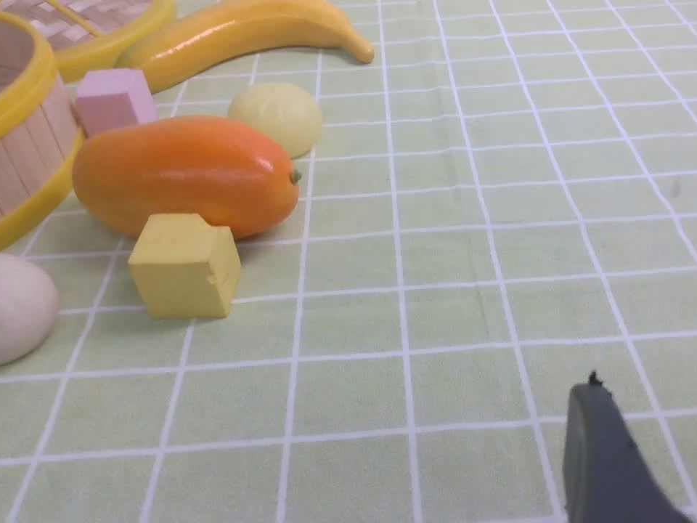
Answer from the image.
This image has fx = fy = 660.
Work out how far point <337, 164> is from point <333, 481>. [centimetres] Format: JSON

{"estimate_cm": 20.9}

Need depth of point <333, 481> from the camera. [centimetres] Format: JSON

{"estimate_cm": 24.0}

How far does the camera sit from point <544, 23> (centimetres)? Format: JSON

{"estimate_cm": 51.9}

